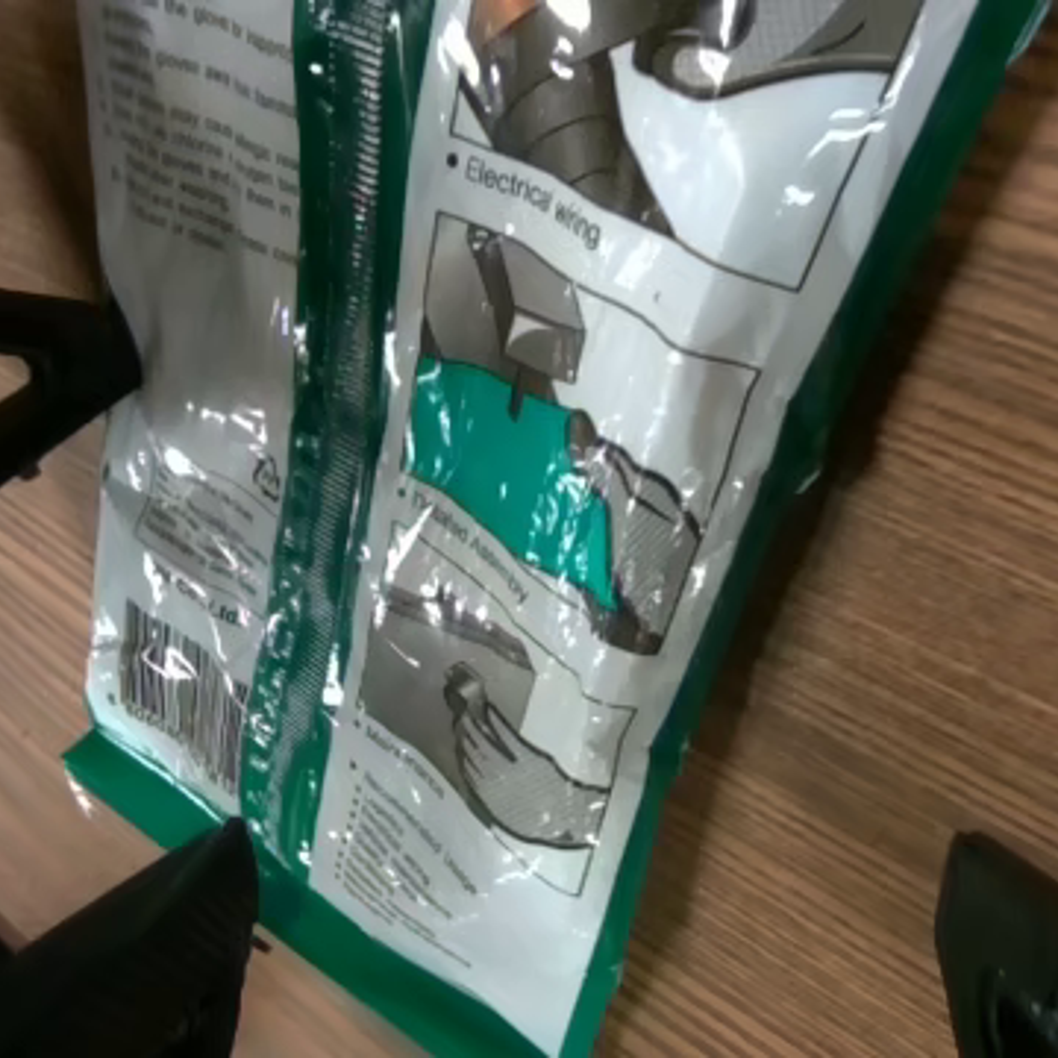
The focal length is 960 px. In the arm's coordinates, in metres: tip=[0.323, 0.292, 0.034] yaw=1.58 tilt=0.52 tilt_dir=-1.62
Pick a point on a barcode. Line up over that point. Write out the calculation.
Barcode: at (183, 695)
Where the gripper would land: (764, 667)
Error right in the image ~ -0.116 m
Error up in the image ~ -0.037 m
Image right, in the arm's axes = (cos(yaw), sin(yaw)) = (cos(1.58), sin(1.58)) = (-0.009, 1.000)
Image up, in the arm's axes = (-sin(yaw), cos(yaw)) = (-1.000, -0.009)
Move = error right * image right + error up * image up = -0.116 * (-0.009, 1.000) + (-0.037) * (-1.000, -0.009) = (0.038, -0.116) m
New position = tip + move = (0.323, 0.292) + (0.038, -0.116) = (0.361, 0.176) m
Distance to move = sqrt(0.038**2 + (-0.116)**2) = 0.122 m
Lined up to begin with (within 0.02 m)? 0.122 >= 0.02, so no
